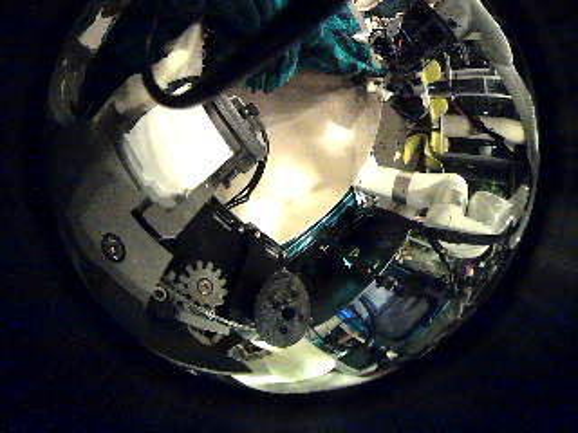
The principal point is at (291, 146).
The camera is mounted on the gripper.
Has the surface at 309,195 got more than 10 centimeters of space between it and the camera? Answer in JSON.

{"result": true}

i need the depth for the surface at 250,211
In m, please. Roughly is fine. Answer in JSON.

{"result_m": 0.20}

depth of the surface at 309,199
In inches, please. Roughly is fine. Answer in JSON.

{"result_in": 10}

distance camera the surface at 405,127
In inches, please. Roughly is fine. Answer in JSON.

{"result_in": 81}

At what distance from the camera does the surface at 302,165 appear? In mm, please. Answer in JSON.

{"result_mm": 241}

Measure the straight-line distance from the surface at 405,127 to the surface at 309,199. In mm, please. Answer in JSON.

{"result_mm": 2821}

